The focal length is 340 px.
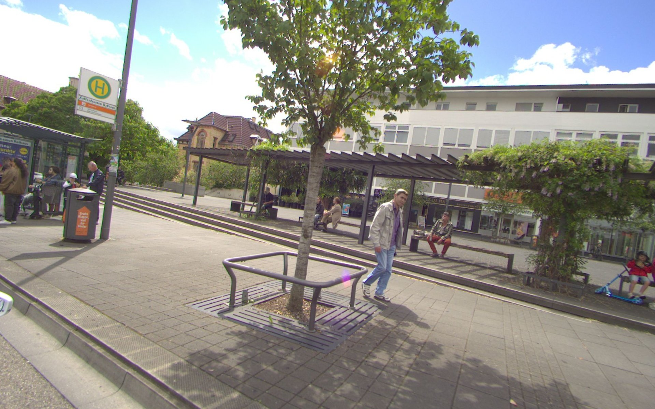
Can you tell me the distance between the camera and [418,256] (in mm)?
9453

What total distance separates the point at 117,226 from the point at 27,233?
2.74 metres

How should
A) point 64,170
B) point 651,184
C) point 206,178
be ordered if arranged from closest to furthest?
point 651,184 < point 64,170 < point 206,178

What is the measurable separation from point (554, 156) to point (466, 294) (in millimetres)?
3347

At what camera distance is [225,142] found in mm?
45397

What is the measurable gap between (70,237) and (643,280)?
1176 centimetres

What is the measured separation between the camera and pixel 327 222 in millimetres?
12367

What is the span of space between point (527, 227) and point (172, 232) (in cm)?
2888

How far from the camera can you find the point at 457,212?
32396 mm

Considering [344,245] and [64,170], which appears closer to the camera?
[344,245]

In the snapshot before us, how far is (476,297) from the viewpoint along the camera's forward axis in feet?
20.6

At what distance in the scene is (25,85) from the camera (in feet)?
233

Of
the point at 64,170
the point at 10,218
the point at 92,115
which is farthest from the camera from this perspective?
the point at 64,170

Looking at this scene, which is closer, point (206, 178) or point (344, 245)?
point (344, 245)

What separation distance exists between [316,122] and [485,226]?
29.8 m

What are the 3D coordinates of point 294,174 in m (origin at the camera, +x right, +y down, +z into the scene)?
(-1.54, -1.67, 14.92)

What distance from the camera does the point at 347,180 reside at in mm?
14147

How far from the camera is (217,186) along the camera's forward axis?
123ft

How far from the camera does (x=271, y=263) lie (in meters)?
7.06

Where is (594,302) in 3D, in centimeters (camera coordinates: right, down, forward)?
(501, 162, 636)

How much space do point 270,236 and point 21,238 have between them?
18.4 feet

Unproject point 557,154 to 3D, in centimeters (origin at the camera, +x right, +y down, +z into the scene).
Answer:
(461, -114, 678)
